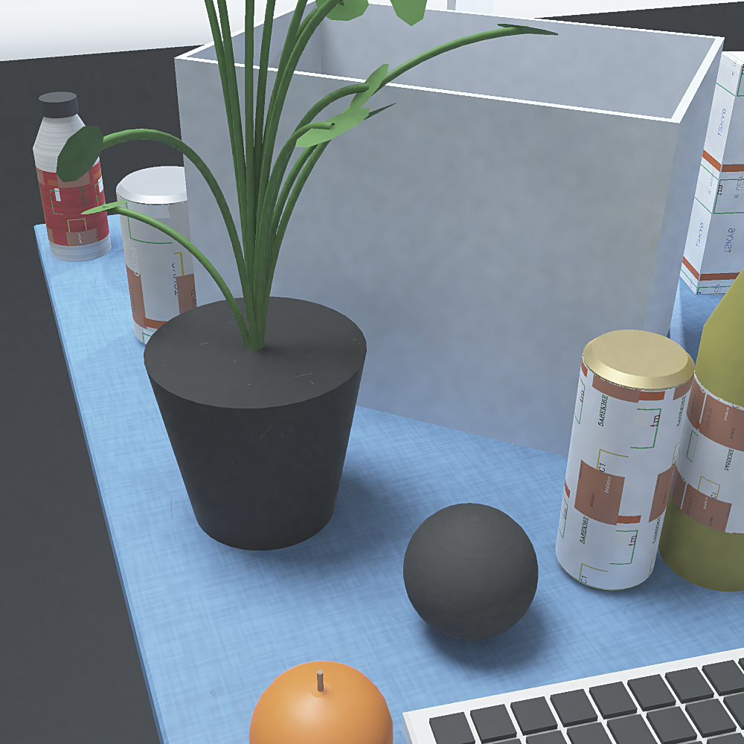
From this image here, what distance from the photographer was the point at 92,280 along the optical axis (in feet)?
2.76

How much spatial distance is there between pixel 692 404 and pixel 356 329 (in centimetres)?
18.2

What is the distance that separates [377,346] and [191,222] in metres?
0.15

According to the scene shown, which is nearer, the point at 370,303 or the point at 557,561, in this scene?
the point at 557,561

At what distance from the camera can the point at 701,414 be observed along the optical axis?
0.50 meters

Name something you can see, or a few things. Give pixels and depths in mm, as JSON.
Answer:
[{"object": "bottle", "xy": [68, 197], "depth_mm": 841}, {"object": "can", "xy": [622, 457], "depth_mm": 485}]

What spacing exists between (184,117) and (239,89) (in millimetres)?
47

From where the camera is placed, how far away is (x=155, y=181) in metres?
0.70

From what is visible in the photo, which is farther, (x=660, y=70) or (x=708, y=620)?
(x=660, y=70)

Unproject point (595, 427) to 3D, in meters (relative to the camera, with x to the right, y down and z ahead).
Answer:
(0.108, 0.027, 0.486)

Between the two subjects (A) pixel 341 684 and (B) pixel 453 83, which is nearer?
(A) pixel 341 684

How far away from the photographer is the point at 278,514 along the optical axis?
54.2 cm

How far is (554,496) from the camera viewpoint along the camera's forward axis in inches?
23.73

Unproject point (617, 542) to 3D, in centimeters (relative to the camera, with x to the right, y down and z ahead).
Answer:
(12.5, 8.7, 51.2)

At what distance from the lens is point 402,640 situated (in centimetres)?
50.3

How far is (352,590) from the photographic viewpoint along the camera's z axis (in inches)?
21.01

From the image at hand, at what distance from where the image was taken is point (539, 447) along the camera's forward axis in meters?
0.64

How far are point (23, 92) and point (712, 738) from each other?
4.49 meters
